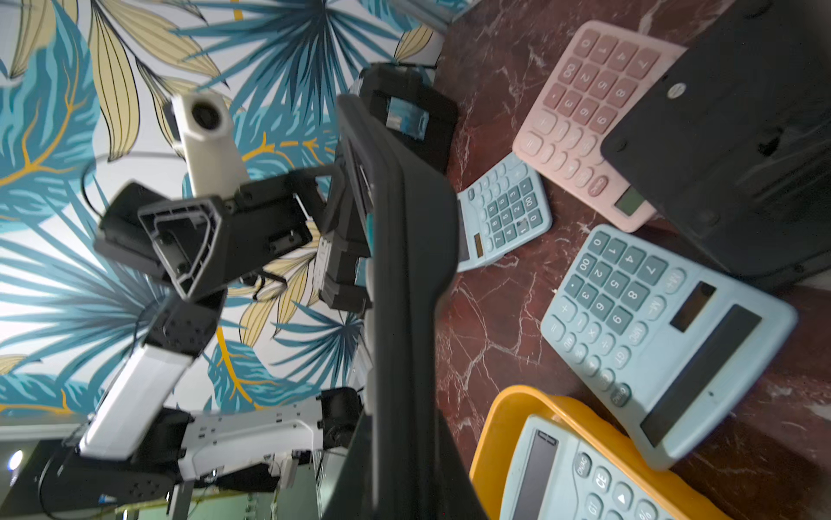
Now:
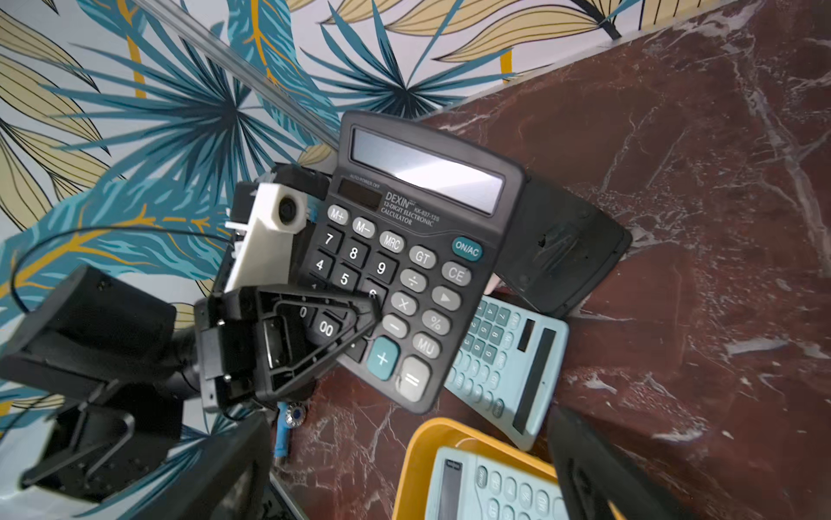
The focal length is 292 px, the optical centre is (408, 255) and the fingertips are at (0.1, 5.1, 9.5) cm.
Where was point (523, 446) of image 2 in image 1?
[653, 463]
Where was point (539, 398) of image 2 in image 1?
[697, 414]
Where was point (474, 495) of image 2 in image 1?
[570, 479]
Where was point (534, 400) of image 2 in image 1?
[687, 410]
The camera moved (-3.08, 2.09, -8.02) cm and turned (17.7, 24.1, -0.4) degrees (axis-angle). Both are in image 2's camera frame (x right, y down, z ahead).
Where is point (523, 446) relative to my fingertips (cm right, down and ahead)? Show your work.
In image 1: (653, 463)
Lens distortion: small
With the camera's turn undone = (653, 463) rotated by (-17.7, -24.1, 0.4) degrees = (527, 559)
Shift in y = 559 - 446 = 113 px
Pixels from centre = 559 - 255 = 304 px
Depth = (focal length * move down - pixels from centre * move ahead) / shift = (292 * 2.09 - 304 * (-8.02)) / 113 = (610.28 - (-2438.08)) / 113 = 3048.36 / 113 = 27.0 cm
Right of the camera: about 10.7 cm
Down from the camera: about 16.5 cm
Offset = (right, down, depth) - fingertips = (10.7, 16.5, 27.0) - (0.1, 5.1, 9.5) = (10.6, 11.4, 17.5) cm
Is that point where the fingertips would close? no
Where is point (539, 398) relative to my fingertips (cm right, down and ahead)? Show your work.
In image 1: (697, 414)
Lens distortion: small
With the camera's turn undone = (697, 414) rotated by (-17.7, -24.1, 0.4) degrees = (549, 489)
Shift in y = 489 - 398 = 91 px
Pixels from centre = 489 - 255 = 234 px
Depth = (focal length * move down - pixels from centre * move ahead) / shift = (292 * 2.09 - 234 * (-8.02)) / 91 = (610.28 - (-1876.68)) / 91 = 2486.96 / 91 = 27.3 cm
Right of the camera: about 12.3 cm
Down from the camera: about 12.5 cm
Offset = (right, down, depth) - fingertips = (12.3, 12.5, 27.3) - (0.1, 5.1, 9.5) = (12.2, 7.4, 17.8) cm
Is that point where the fingertips would close? no
